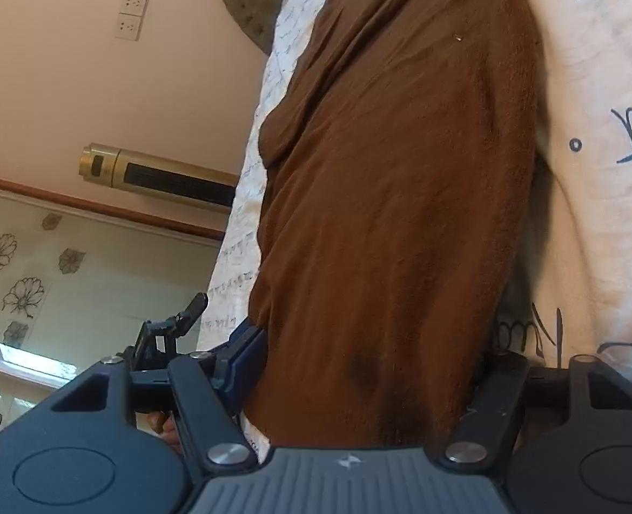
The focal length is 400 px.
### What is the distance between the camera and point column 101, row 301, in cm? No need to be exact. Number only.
110

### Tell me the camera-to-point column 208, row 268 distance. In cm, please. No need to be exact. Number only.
141

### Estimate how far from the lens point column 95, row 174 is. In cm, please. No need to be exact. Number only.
110

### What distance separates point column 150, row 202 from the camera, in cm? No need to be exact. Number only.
141

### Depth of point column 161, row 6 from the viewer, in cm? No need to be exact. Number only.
102

